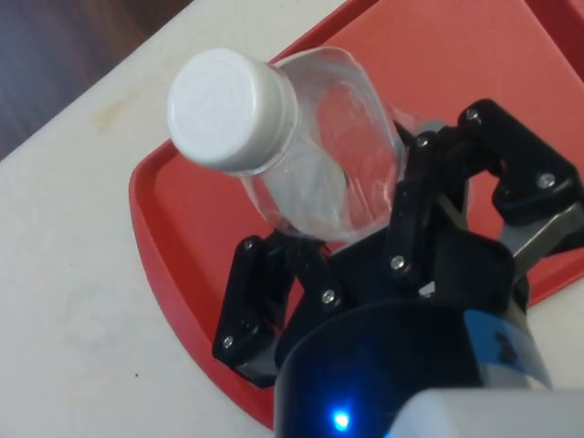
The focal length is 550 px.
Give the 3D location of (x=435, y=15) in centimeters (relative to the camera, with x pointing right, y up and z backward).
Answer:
(10.6, 15.9, -41.7)

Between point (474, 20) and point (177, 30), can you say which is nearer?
point (474, 20)

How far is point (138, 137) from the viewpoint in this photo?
1.592 ft

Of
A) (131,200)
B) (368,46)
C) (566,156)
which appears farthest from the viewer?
(131,200)

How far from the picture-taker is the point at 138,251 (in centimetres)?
48.9

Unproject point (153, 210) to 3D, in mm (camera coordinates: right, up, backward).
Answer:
(-118, 16, -470)

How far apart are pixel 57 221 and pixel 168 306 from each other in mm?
147

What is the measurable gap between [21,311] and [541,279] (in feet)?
1.485

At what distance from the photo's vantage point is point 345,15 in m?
0.426

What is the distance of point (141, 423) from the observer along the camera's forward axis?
495mm

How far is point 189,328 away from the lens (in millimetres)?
447

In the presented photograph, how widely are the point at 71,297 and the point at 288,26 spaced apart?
307mm

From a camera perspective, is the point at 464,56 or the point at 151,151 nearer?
the point at 464,56

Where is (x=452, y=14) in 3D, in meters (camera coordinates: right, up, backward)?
(0.117, 0.159, -0.414)

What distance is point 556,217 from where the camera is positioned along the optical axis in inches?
5.92

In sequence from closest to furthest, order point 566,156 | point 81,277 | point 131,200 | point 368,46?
point 566,156 < point 368,46 < point 131,200 < point 81,277

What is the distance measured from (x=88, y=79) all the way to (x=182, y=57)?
113 mm

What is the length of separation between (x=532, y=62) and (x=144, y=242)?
32.6 cm

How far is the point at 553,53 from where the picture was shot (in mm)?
398

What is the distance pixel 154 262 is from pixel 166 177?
0.248 ft

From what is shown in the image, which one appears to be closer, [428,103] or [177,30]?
[428,103]

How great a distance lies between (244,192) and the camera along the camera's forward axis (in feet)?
1.511

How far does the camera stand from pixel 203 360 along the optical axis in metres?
0.446
